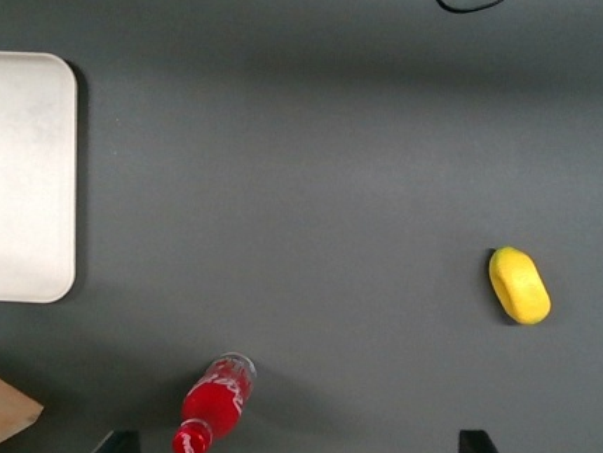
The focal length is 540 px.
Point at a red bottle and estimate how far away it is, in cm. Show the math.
Location: (213, 403)
Edge pixels: (191, 391), (235, 424)
Span in the image = √((235 − 191)² + (424 − 391)²) = 55 px
Real span ≈ 4.9 cm
Depth = focal length × real span / span in the image = 540 × 4.9 / 55 = 48.1 cm
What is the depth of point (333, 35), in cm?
58.1
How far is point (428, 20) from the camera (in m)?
0.579
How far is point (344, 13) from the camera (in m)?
0.579
